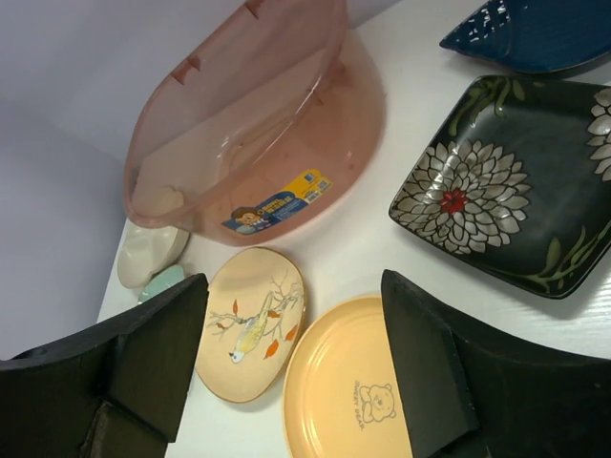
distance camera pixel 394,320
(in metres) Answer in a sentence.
Pixel 394,320 has a depth from the camera of 0.130 metres.

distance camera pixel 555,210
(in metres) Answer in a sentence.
Pixel 555,210 has a depth from the camera of 0.319 metres.

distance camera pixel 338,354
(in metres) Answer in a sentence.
Pixel 338,354 has a depth from the camera of 0.399 metres.

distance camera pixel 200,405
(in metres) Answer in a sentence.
Pixel 200,405 has a depth from the camera of 0.508 metres.

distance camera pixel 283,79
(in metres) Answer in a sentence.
Pixel 283,79 has a depth from the camera of 0.640 metres.

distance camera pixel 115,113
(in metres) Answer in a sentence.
Pixel 115,113 has a depth from the camera of 0.841 metres.

